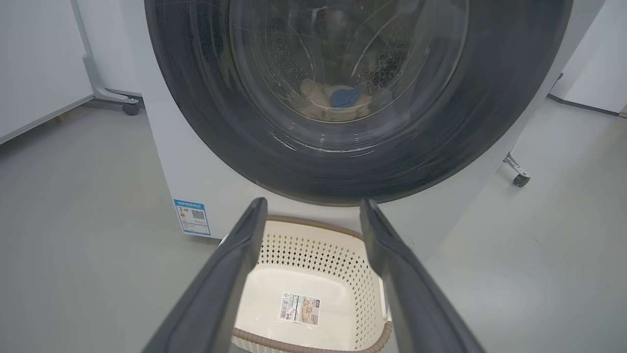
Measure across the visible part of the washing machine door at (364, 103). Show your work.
Physical size ≈ 47.3 cm
Opposite edges: (176, 103), (528, 103)
Size in pixels = 528 - 176 = 352 px
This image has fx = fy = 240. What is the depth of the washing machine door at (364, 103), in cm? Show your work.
Distance from the camera = focal length * physical size / size in pixels = 240 * 47.3 / 352 = 32.2 cm
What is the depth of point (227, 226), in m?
0.548
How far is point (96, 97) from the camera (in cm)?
111.2
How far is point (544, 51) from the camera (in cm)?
25.5
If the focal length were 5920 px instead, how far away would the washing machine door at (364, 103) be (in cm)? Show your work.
Distance from the camera = focal length * physical size / size in pixels = 5920 * 47.3 / 352 = 795.5 cm
